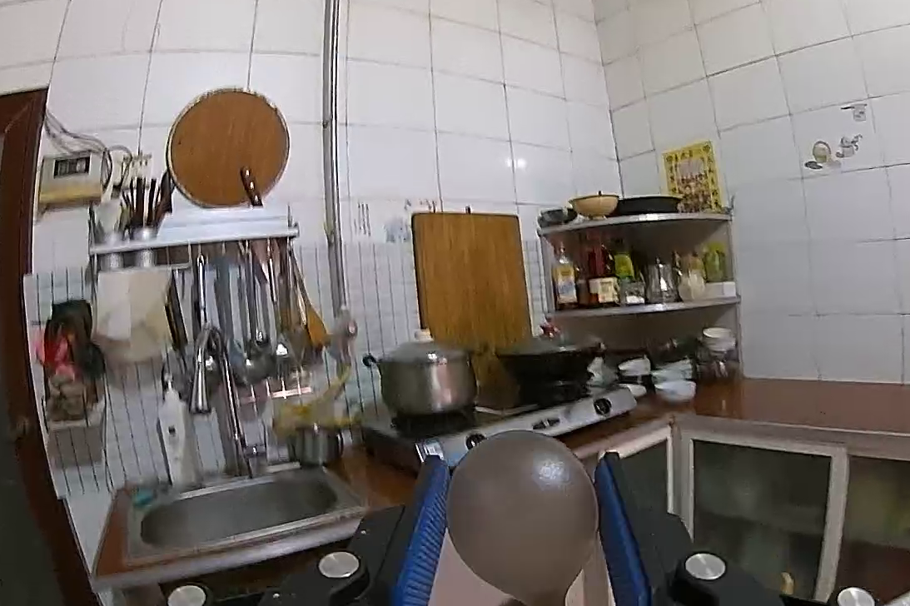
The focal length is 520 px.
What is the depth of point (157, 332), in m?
1.027
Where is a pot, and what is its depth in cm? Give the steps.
Position in the image: (425, 375)
Edges: (383, 397), (469, 357)
Span in pixels = √((469 − 383)² + (397 − 357)²) = 95 px
Actual span ≈ 23.9 cm
Distance = focal length × actual span ÷ span in pixels = 520 × 23.9 ÷ 95 = 130.8 cm
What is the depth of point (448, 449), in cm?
110.0
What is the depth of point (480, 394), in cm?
153.0
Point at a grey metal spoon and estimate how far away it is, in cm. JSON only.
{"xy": [521, 510], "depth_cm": 11.2}
